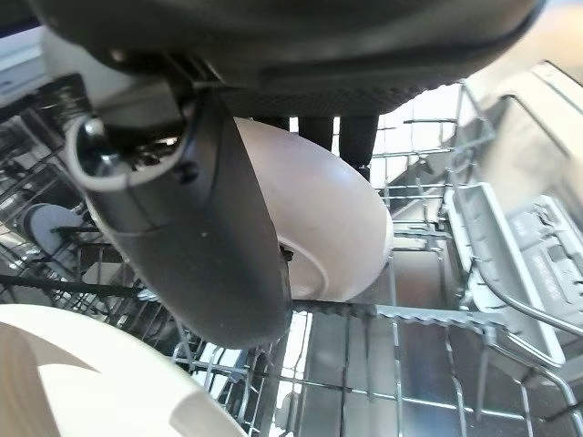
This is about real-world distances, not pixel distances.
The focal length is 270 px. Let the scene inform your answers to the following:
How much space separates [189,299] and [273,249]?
0.086 ft

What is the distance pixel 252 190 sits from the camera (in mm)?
69

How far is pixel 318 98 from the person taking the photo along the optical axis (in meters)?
0.07

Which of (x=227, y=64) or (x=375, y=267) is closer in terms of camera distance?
(x=227, y=64)

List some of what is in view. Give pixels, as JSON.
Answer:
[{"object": "white plate", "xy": [319, 228]}]

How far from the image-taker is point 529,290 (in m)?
0.21

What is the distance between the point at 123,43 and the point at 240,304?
0.06 meters

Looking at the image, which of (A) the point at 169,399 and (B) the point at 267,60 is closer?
(B) the point at 267,60

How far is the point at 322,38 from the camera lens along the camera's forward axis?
4.4 cm

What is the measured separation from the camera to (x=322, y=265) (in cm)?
11.6

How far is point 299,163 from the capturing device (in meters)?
0.10

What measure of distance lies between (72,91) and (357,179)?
0.284ft

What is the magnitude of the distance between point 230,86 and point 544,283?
11.15 inches

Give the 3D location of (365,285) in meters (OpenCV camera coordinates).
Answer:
(0.037, 0.027, 0.131)

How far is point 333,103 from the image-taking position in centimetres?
7.7

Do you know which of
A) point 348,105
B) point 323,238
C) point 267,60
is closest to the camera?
point 267,60

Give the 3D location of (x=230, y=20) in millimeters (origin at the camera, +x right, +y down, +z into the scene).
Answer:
(-9, -31, 41)

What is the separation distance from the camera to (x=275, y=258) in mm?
83
